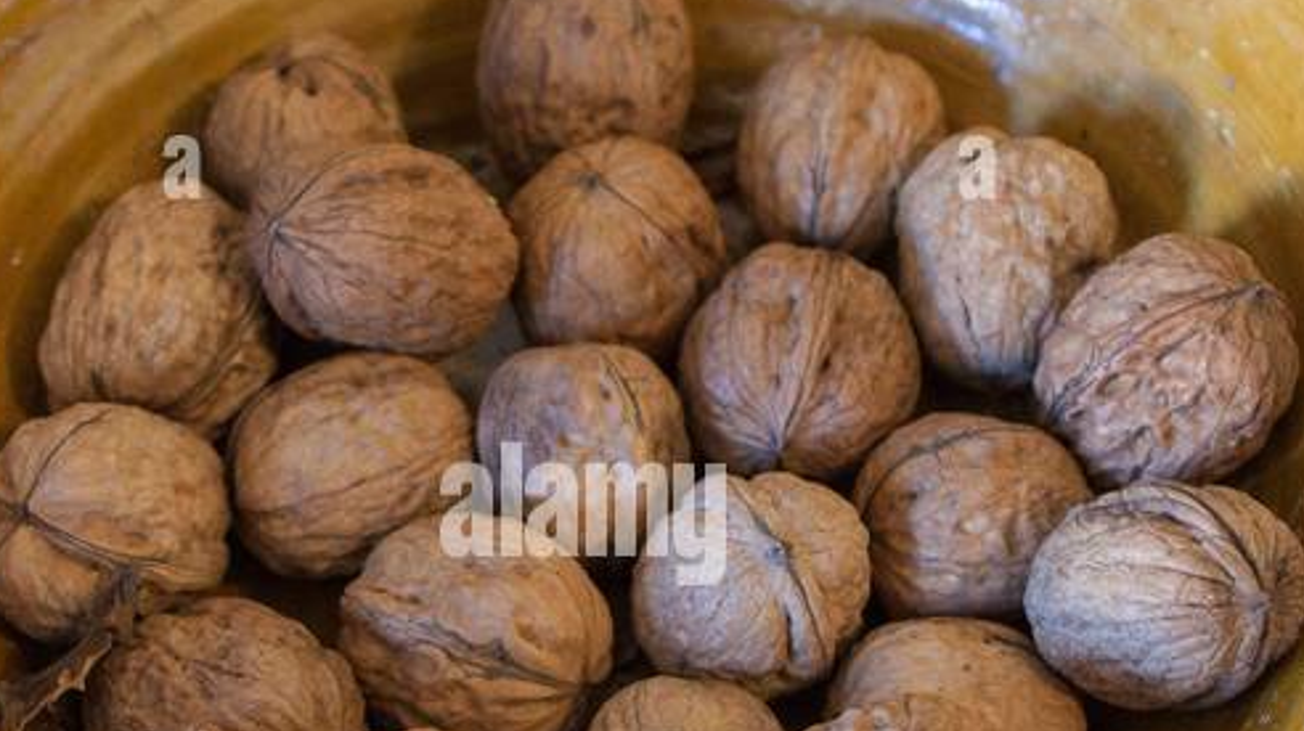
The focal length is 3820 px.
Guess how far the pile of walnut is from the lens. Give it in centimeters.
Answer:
~55 cm
